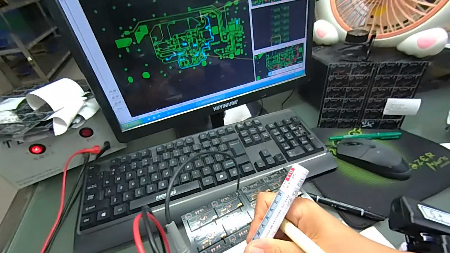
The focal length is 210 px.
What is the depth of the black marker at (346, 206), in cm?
31.7
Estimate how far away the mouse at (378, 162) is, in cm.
36.6
